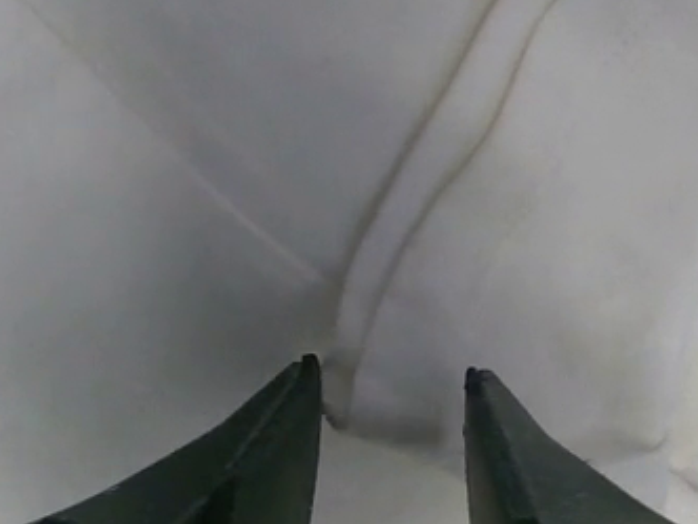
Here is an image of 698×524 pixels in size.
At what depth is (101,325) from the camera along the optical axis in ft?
0.47

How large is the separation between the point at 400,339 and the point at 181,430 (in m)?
0.04

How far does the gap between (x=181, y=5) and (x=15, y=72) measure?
0.084 ft

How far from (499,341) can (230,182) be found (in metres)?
0.06

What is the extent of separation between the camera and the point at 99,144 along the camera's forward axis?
12.9 centimetres

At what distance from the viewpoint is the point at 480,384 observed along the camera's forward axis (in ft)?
0.43

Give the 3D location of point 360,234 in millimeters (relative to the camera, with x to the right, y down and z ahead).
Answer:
(2, -5, 144)

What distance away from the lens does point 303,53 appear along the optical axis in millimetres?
128

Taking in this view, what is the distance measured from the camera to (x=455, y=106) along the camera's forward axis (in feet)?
0.45

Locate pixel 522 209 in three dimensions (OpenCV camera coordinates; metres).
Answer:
(0.031, -0.009, 0.146)

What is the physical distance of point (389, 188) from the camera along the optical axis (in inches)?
5.54

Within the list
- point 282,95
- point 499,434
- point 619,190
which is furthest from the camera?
point 619,190

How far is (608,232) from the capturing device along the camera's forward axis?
0.501 ft

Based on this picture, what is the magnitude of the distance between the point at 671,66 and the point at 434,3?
0.05 metres

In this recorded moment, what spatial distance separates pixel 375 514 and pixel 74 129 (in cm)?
9.9

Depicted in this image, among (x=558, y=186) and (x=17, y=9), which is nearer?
(x=17, y=9)

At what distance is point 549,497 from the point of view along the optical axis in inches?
3.31

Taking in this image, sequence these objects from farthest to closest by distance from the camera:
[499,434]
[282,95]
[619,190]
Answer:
[619,190] > [282,95] > [499,434]

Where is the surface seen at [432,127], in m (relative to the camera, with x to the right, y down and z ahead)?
(0.014, -0.022, 0.137)

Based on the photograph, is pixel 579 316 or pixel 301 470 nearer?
pixel 301 470

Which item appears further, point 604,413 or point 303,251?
point 604,413

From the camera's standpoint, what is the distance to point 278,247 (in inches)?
5.62

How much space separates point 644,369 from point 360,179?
0.242 ft
